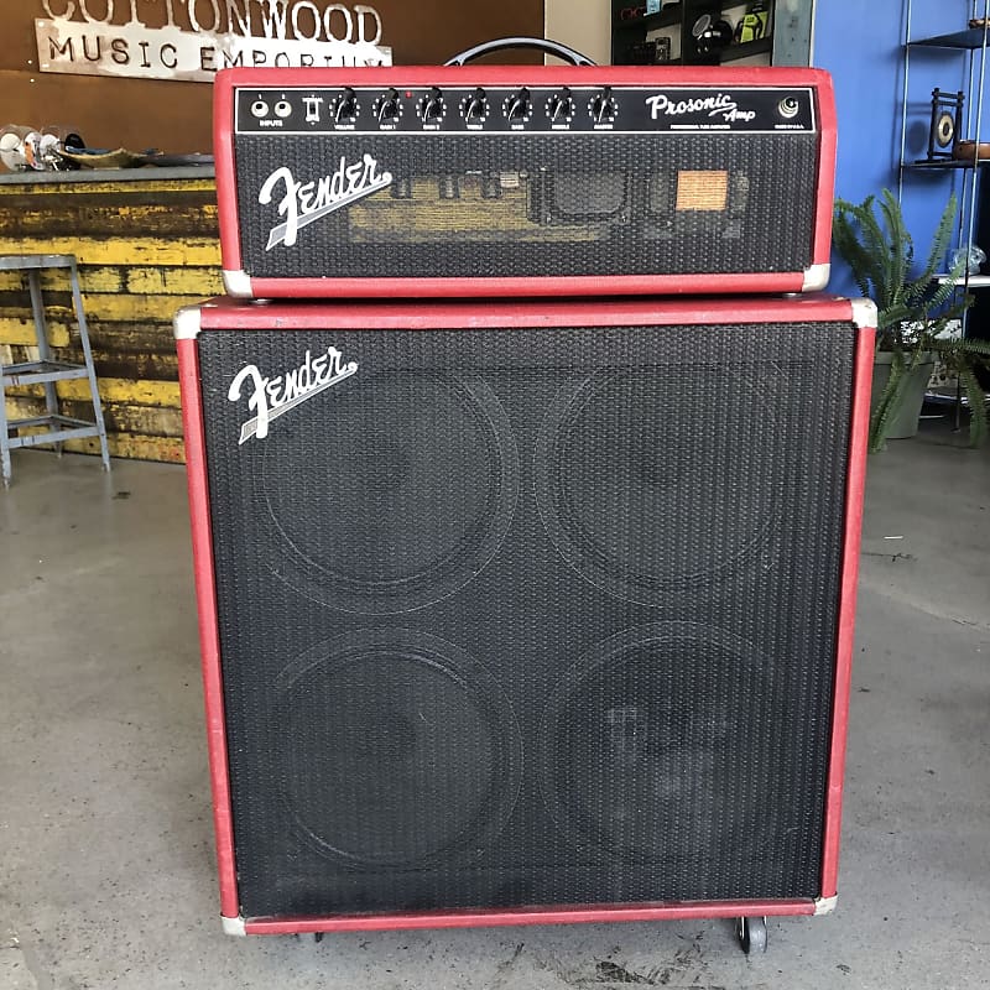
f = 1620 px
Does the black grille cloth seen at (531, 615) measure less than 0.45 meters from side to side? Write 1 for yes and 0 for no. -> 0
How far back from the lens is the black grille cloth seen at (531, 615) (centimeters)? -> Around 187 centimeters
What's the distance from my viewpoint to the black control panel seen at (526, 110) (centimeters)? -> Around 176 centimeters
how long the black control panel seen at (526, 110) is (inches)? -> Around 24 inches
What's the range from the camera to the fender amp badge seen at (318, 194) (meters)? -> Around 1.77 meters
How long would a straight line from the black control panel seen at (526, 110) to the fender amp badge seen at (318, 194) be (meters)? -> Around 0.24 meters
